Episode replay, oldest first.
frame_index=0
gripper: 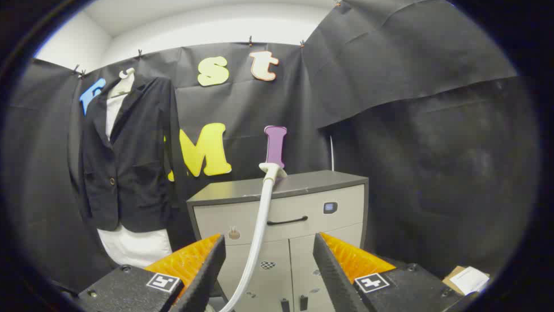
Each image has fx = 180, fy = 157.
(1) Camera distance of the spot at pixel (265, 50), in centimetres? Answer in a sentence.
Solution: The z-distance from the camera to the spot at pixel (265, 50) is 108.4 cm.
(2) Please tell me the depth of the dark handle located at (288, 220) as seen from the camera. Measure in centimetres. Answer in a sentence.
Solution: In this image, the depth of the dark handle located at (288, 220) is roughly 46.2 cm.
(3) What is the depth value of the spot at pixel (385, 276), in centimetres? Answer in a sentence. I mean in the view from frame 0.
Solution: The spot at pixel (385, 276) is at a depth of 6.0 cm.
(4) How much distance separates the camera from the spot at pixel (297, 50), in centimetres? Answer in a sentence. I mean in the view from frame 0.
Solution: The picture puts the spot at pixel (297, 50) at a depth of 110.3 cm.
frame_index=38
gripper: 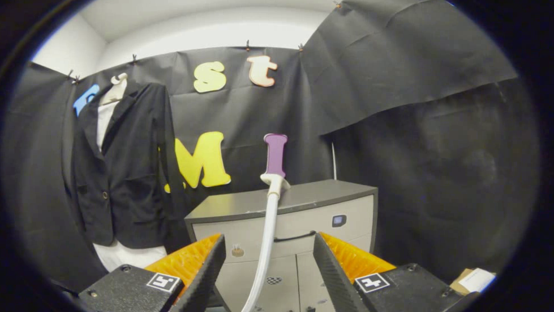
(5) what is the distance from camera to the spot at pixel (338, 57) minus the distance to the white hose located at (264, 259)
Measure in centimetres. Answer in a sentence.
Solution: Behind the white hose located at (264, 259), at a greater camera distance, sits the spot at pixel (338, 57), by 46.7 cm.
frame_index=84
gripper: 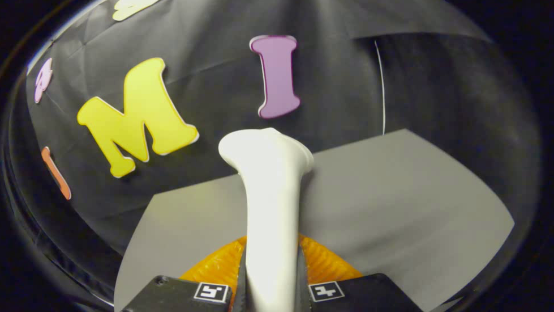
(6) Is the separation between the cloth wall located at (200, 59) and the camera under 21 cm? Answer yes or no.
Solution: No.
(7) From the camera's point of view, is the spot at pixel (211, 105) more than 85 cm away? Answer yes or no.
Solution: No.
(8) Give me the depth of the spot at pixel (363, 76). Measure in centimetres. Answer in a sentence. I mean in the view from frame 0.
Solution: The range from the camera to the spot at pixel (363, 76) is 64.5 cm.
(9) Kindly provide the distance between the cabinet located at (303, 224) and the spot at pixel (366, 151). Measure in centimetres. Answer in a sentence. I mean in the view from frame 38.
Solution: Between the cabinet located at (303, 224) and the spot at pixel (366, 151), the distance is 54.7 cm.
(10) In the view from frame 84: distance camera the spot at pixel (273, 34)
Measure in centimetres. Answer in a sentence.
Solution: The distance from the camera to the spot at pixel (273, 34) comes out to 40.6 cm.
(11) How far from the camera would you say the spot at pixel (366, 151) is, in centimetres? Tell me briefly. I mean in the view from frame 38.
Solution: The spot at pixel (366, 151) sits 77.4 cm from the camera.
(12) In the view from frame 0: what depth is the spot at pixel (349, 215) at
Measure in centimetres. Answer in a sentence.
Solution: Measured from the camera, the spot at pixel (349, 215) is 48.8 cm away.
